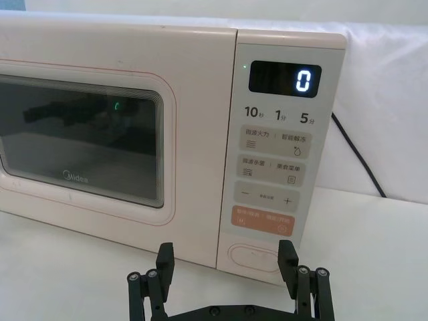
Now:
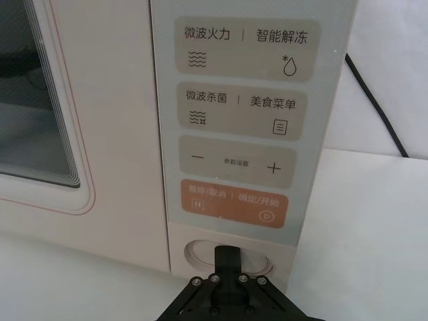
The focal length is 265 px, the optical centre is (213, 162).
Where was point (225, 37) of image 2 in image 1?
[266, 136]
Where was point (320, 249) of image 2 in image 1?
[315, 260]
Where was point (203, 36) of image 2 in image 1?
[255, 134]
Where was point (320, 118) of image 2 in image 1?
[312, 176]
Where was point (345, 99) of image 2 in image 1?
[336, 151]
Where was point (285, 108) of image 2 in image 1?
[294, 170]
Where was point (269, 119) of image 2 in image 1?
[286, 175]
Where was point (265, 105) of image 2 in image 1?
[284, 168]
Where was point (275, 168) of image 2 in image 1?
[288, 201]
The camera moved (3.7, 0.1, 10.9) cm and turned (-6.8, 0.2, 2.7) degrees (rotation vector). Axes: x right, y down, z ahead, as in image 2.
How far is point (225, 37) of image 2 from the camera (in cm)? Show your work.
In image 1: (266, 136)
Lens distortion: small
With the camera's turn undone = (266, 136) rotated by (6.8, -0.2, -2.7) degrees = (264, 101)
Disparity in y = 101 - 37 = 64 px
Pixels from centre = 101 - 162 = -61 px
Depth = (focal length · move down - pixels from centre · move ahead) / disparity = (265 · 0.1 - (-61) · 10.9) / 64 = (26.5 - (-664.9)) / 64 = 691.4 / 64 = 10.8 cm
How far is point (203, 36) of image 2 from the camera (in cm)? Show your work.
In image 1: (255, 134)
Lens distortion: small
With the camera's turn undone = (255, 134) rotated by (6.8, -0.2, -2.7) degrees = (253, 100)
Disparity in y = 100 - 36 = 64 px
Pixels from centre = 100 - 162 = -62 px
Depth = (focal length · move down - pixels from centre · move ahead) / disparity = (265 · 0.1 - (-62) · 10.9) / 64 = (26.5 - (-675.8)) / 64 = 702.3 / 64 = 11.0 cm
